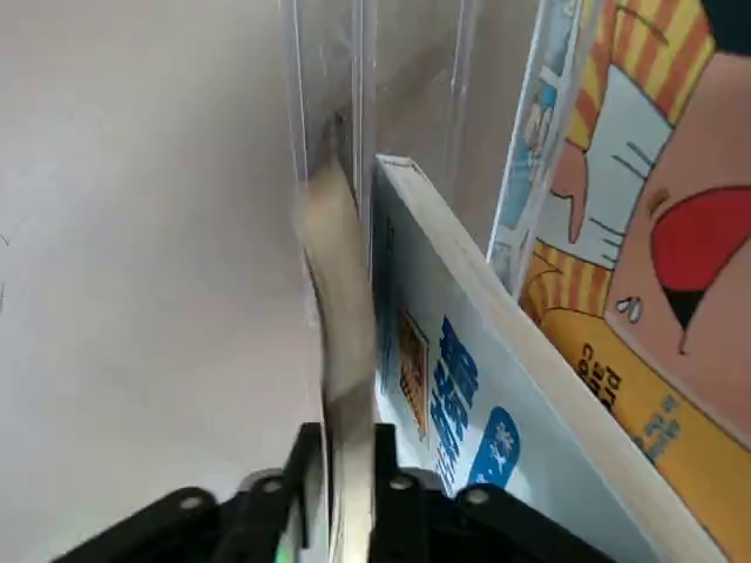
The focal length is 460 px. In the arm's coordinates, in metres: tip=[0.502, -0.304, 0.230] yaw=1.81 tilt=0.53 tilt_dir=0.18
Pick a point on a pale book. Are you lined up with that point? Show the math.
Pale book: at (469, 387)
Spot straight below the gripper: (352, 442)
Error right in the picture ≈ 0.040 m
Error up in the picture ≈ 0.015 m
Picture right, in the arm's axes = (cos(yaw), sin(yaw)) = (cos(1.81), sin(1.81)) = (-0.237, 0.972)
Picture up, in the arm's axes = (-sin(yaw), cos(yaw)) = (-0.972, -0.237)
Move = error right × picture right + error up × picture up = 0.040 × (-0.237, 0.972) + 0.015 × (-0.972, -0.237) = (-0.024, 0.035) m
Goal = tip + move = (0.502, -0.304) + (-0.024, 0.035) = (0.478, -0.269) m
Length of the move = √((-0.024)² + 0.035²) = 0.042 m
Lined up (within 0.02 m)? 0.042 ≥ 0.02, so no
